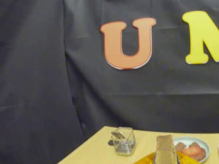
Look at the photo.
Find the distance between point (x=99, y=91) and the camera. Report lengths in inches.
36.9 inches
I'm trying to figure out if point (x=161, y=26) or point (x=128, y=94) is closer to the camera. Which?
Point (x=161, y=26)
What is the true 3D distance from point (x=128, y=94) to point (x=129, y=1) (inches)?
23.6 inches
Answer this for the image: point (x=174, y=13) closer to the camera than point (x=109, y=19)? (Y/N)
Y
